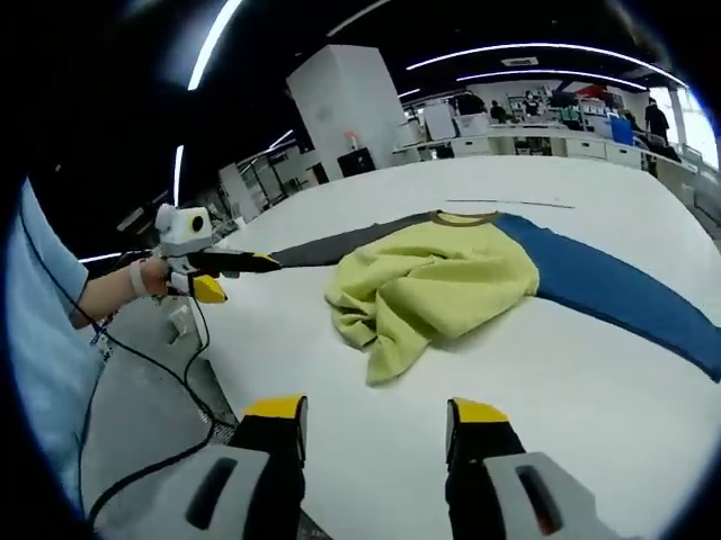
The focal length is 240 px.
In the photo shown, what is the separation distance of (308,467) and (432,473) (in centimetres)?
9.9

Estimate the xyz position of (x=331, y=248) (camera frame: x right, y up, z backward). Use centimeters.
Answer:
(-8.4, 8.4, -48.5)

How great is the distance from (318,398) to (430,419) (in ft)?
0.35

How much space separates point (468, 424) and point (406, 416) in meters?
0.09

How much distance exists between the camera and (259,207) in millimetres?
5237

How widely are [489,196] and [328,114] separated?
119.36 inches

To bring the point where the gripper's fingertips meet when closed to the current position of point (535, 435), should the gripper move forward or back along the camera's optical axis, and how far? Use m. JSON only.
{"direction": "back", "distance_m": 0.021}

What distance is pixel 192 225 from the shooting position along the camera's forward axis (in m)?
0.24

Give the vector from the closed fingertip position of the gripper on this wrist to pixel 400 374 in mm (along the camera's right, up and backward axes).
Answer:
(13, -19, -69)

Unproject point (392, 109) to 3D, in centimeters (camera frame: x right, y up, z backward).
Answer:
(27.7, 245.4, -257.2)

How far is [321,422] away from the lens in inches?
7.09

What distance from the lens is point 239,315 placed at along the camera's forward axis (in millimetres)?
404

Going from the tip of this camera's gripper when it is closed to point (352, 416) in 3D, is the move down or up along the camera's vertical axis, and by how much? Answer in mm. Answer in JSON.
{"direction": "down", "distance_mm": 51}

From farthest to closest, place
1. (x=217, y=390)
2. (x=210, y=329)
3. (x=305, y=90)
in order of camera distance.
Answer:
1. (x=305, y=90)
2. (x=210, y=329)
3. (x=217, y=390)

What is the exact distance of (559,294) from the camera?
19.1cm

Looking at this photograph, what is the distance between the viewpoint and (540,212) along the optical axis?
339 millimetres

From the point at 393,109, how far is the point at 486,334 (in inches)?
136.40

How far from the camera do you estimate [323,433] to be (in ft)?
0.56

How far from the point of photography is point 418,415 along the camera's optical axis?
0.16 m

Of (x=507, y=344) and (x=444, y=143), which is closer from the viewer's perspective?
(x=507, y=344)

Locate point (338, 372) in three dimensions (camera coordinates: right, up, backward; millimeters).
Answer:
(-33, -83, -221)

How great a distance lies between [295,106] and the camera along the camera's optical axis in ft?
8.71

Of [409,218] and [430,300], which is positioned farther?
[409,218]

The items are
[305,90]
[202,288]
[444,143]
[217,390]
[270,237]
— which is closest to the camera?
[202,288]

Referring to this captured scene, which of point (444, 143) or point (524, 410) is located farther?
point (444, 143)

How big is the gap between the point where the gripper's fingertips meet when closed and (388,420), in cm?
5.8

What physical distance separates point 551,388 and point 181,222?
428 mm
